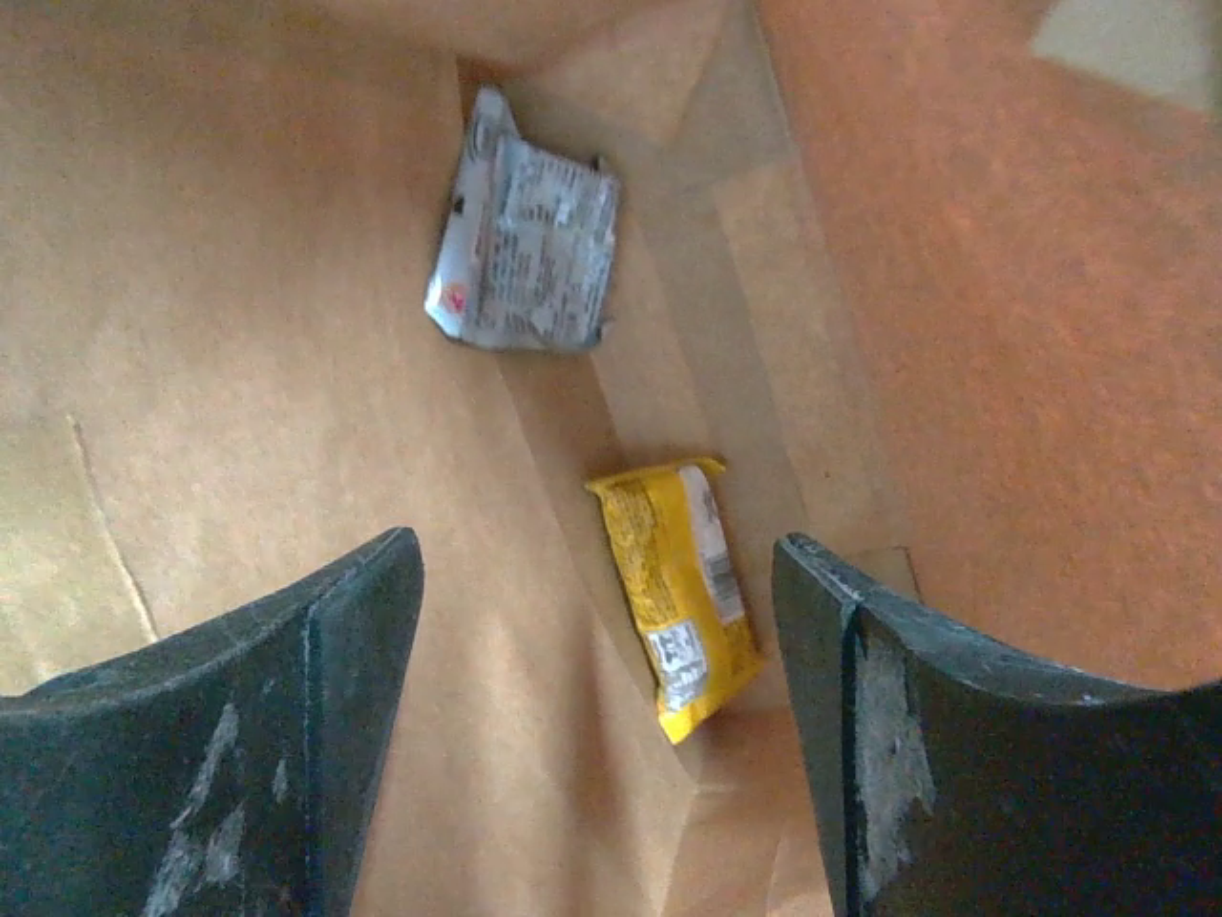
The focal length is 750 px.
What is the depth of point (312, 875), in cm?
9.7
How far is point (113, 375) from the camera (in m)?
0.158
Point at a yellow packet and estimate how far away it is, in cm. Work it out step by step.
Position in the image: (659, 511)
Opposite edges: (652, 468), (725, 701)
Size in pixels = √((725 - 652)² + (701 - 468)²) = 244 px
True size ≈ 11.4 cm
Distance = focal length · true size / size in pixels = 750 · 11.4 / 244 = 35.0 cm
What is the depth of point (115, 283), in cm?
15.9
